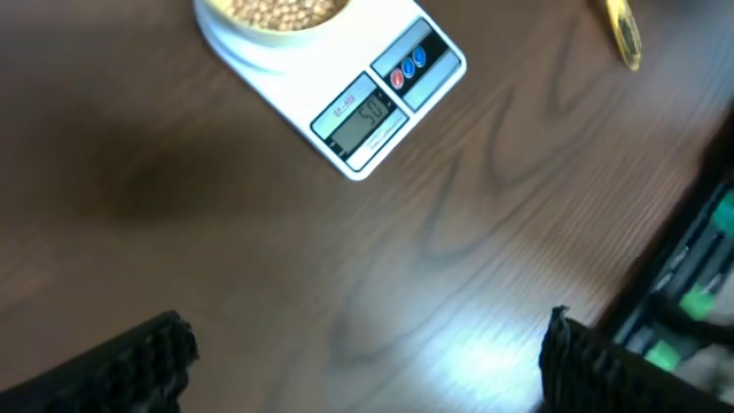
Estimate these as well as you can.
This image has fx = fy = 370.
Straight-line range from the fingertips to the bowl @ (x=246, y=29): 22.9 cm.
Measured from the camera, the scale @ (x=379, y=98) is 31.3 cm away.
In the wrist camera image, the vertical offset of the scale @ (x=379, y=98) from the gripper's pointing line is 1.6 cm up.
In the left-right direction, the scale @ (x=379, y=98) is displaced from the claw by 0.7 cm to the right.
